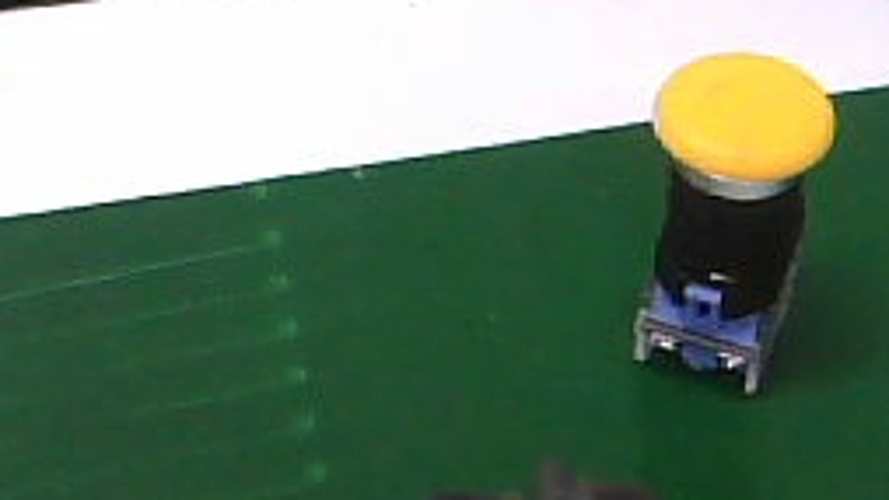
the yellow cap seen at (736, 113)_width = 3.5 cm.
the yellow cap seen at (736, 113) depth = 33.9 cm.
